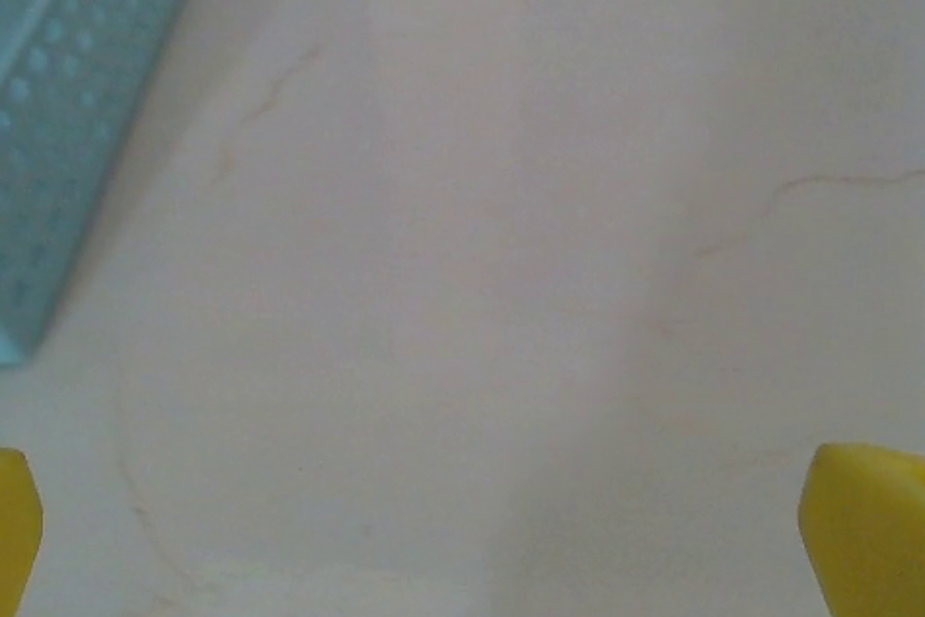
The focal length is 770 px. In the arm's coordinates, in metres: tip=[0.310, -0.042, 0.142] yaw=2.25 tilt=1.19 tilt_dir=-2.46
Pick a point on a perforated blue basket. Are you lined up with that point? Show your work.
Perforated blue basket: at (74, 106)
Where the gripper would land if it went straight down: below the picture
Offset right in the picture ~ -0.119 m
Offset up in the picture ~ 0.168 m
Picture right, in the arm's axes = (cos(yaw), sin(yaw)) = (cos(2.25), sin(2.25)) = (-0.628, 0.778)
Picture up, in the arm's axes = (-sin(yaw), cos(yaw)) = (-0.778, -0.628)
Move = offset right * picture right + offset up * picture up = -0.119 * (-0.628, 0.778) + 0.168 * (-0.778, -0.628) = (-0.056, -0.198) m
Target = tip + move = (0.310, -0.042) + (-0.056, -0.198) = (0.254, -0.240) m
Length of the move = sqrt((-0.056)**2 + (-0.198)**2) = 0.206 m
Lined up (within 0.02 m)? 0.206 >= 0.02, so no
